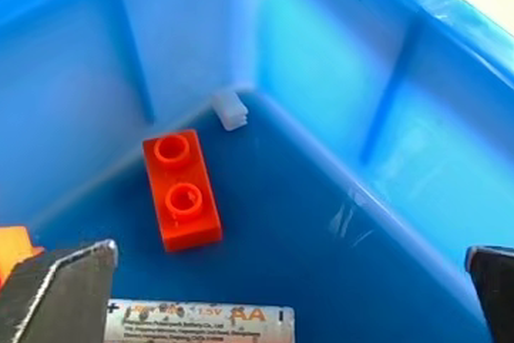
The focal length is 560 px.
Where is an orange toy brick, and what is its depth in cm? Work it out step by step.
Pixel: (177, 170)
Edge pixels: (167, 136), (194, 245)
Span in the image = √((194 - 167)² + (245 - 136)²) = 112 px
Physical span ≈ 3.1 cm
Distance = focal length · physical span / span in the image = 560 · 3.1 / 112 = 15.5 cm
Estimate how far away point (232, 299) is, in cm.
14.6
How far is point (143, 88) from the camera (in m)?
0.147
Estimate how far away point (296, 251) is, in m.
0.151
